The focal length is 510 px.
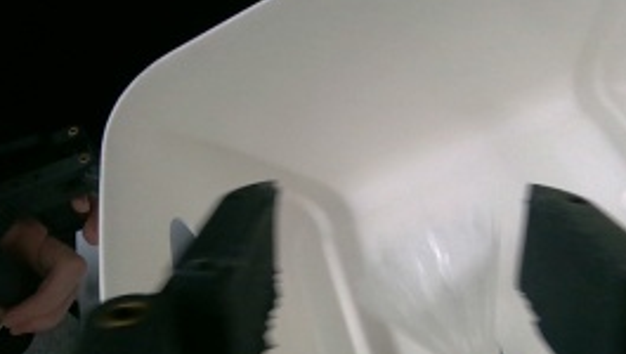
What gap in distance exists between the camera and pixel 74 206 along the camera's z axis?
11.16 inches

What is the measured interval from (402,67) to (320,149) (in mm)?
64

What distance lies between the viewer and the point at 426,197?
305 mm

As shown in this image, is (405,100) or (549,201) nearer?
(549,201)

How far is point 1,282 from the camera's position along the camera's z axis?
289 millimetres

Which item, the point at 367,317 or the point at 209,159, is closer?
the point at 209,159

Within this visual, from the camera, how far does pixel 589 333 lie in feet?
0.246

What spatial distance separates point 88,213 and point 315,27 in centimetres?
16.5

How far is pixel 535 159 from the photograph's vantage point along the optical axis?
0.290m

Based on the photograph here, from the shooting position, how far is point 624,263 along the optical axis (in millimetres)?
69

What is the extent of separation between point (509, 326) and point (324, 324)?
9.8 cm

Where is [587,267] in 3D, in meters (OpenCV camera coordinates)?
(0.042, 0.014, 0.075)

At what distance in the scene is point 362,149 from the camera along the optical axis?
29.7cm

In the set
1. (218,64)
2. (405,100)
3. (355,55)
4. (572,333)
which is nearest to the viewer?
(572,333)

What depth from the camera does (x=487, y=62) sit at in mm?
273

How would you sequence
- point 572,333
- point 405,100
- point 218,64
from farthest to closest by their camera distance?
point 405,100 > point 218,64 > point 572,333

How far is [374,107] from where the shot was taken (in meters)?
0.273

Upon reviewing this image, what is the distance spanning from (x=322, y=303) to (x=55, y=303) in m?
0.153

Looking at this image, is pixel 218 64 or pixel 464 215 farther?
pixel 464 215

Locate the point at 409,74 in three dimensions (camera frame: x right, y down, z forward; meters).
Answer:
(0.051, -0.053, 0.263)

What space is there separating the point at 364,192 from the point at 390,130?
4.5 centimetres

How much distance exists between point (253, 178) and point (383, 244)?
0.086 meters

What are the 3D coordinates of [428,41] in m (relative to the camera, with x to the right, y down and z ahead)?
(0.058, -0.067, 0.252)
